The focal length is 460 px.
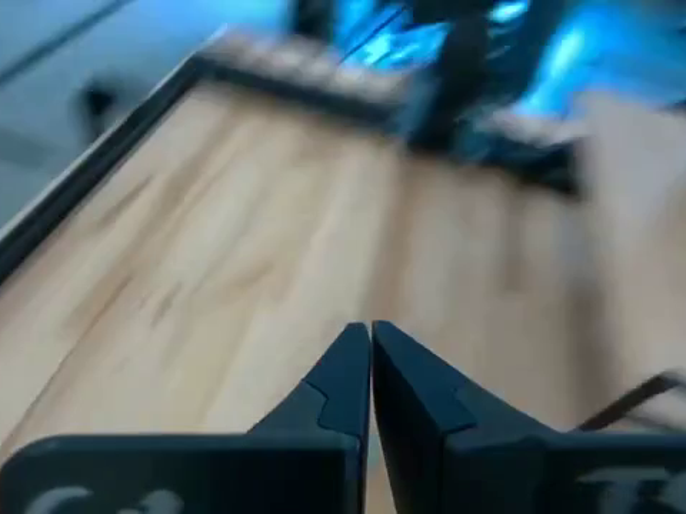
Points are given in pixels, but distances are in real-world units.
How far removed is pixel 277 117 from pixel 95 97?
235mm

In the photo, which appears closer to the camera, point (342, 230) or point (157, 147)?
point (342, 230)

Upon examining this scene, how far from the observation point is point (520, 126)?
27.99 inches

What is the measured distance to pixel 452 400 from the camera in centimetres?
6.8

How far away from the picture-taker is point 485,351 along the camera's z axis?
0.457 m

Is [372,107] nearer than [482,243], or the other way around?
[482,243]

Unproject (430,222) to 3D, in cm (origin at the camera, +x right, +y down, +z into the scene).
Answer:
(10.6, -4.2, 56.6)

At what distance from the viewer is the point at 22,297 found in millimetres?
407

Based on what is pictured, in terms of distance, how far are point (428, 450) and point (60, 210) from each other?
51.4 cm

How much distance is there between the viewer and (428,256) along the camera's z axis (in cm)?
52.8

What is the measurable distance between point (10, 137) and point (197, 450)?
7.083 ft

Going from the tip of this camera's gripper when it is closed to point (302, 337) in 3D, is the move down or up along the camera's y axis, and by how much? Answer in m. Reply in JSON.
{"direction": "down", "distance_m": 0.055}

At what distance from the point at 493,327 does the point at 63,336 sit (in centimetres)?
40.6

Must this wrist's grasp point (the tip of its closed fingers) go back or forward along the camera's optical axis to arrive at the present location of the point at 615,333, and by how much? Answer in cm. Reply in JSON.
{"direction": "forward", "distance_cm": 19.9}

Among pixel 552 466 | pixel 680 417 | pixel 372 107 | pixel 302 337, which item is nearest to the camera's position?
pixel 552 466

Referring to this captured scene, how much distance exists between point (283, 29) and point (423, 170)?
2.275 meters

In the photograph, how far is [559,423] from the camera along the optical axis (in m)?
0.421

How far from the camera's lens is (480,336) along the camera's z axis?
1.538ft

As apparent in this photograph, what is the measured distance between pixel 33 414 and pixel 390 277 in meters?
0.343

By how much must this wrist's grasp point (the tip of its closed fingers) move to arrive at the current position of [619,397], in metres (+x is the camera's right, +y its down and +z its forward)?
(0.160, 0.064, 0.172)

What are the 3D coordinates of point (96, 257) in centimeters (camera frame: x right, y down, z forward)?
(-24.5, 0.1, 44.9)

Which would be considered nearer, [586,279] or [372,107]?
[586,279]

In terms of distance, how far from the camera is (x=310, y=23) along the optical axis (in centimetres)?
239.5

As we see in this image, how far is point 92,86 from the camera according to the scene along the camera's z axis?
564mm

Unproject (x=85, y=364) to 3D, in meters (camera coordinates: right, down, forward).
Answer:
(-0.217, 0.091, 0.378)

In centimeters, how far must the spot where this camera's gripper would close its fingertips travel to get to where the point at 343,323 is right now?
34.4

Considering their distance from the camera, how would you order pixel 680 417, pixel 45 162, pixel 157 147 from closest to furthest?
pixel 680 417, pixel 157 147, pixel 45 162
